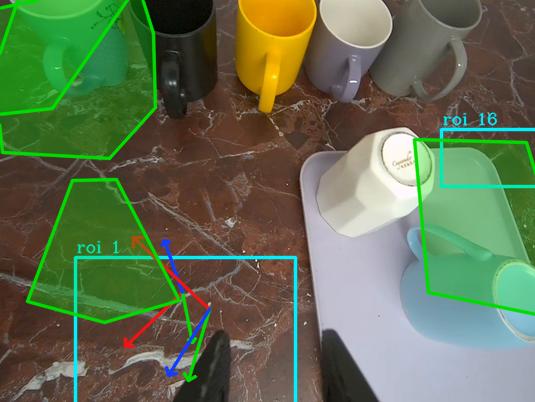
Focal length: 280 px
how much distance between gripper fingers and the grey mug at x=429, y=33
0.341 m away.
